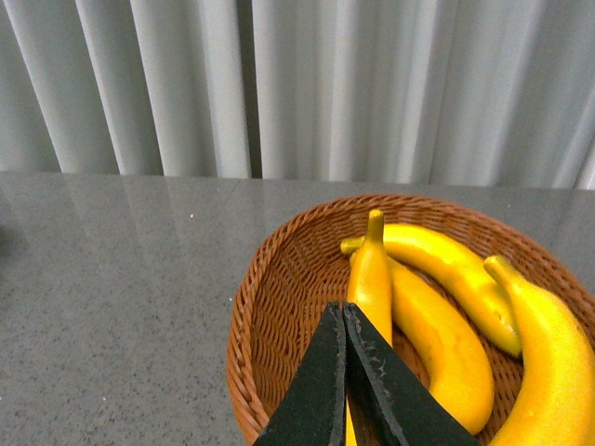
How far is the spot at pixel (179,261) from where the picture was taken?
The camera is 42.4 centimeters from the spot at pixel (179,261).
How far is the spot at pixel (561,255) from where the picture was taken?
Its depth is about 42.7 centimeters.
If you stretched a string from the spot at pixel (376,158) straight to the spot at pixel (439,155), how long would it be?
Straight line: 10.2 centimeters.
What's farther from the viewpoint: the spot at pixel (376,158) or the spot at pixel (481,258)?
It would be the spot at pixel (376,158).
